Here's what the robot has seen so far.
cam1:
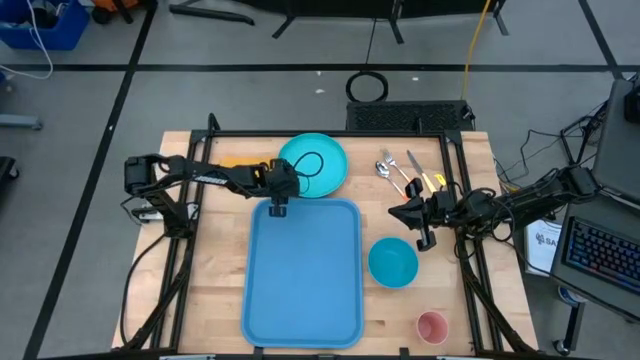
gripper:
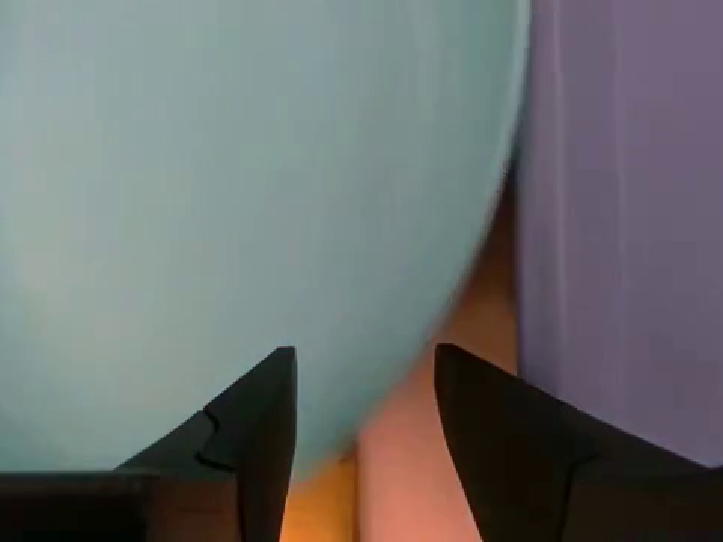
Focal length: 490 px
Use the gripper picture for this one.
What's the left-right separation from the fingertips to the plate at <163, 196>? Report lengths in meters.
0.057 left
